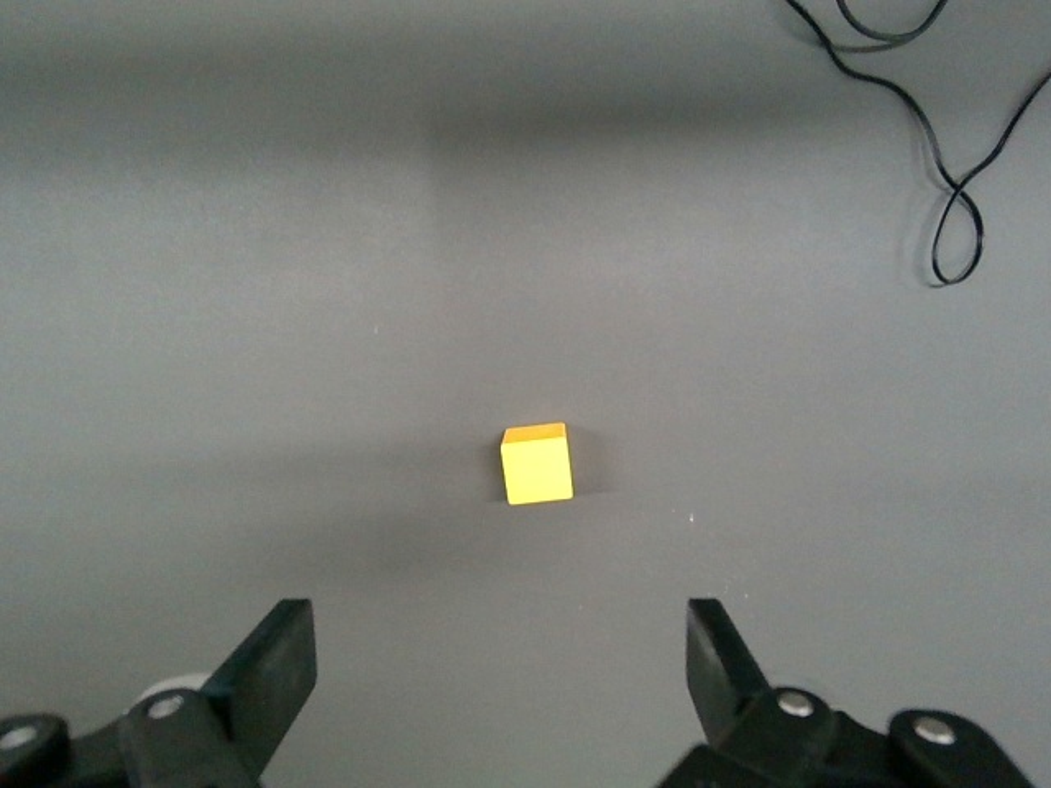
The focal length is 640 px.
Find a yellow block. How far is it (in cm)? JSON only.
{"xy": [534, 452], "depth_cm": 48.5}
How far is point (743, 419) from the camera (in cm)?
52.7
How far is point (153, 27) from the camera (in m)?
0.484
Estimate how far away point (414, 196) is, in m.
0.501
